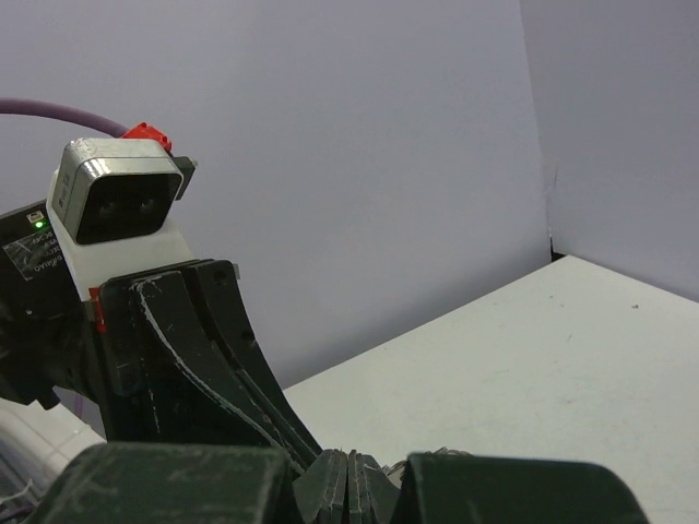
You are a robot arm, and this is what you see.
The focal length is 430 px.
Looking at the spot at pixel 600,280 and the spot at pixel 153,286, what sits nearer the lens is the spot at pixel 153,286.
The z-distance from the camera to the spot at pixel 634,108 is 61.8 centimetres.
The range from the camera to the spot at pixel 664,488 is 41.1 centimetres.
